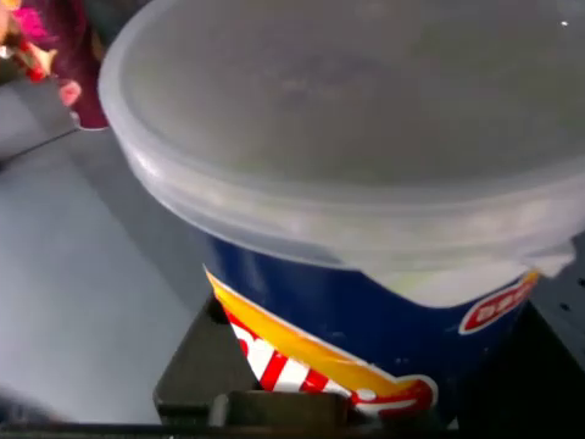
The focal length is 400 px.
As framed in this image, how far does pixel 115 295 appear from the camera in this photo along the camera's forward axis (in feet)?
1.066

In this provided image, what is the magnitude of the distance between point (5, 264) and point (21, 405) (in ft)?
0.454

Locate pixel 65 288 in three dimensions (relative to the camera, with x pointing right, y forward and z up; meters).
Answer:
(-0.184, 0.335, -0.056)

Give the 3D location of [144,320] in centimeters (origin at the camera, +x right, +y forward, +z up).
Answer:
(-11.1, 30.7, -7.6)

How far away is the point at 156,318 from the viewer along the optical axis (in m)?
0.307

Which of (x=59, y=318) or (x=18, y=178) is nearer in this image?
(x=59, y=318)

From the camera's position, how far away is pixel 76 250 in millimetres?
363

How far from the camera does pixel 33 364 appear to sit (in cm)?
29.1

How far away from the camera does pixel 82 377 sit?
281 millimetres

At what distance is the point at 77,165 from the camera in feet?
1.481

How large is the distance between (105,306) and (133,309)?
23mm

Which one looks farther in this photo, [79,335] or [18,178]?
[18,178]

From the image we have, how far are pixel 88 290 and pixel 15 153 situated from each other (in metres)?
0.247

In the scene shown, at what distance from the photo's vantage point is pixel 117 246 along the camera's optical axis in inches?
14.24

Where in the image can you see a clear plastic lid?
(384, 134)

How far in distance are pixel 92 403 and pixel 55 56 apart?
1.023ft

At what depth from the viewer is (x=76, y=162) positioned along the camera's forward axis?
455mm

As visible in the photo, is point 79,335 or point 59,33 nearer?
point 79,335
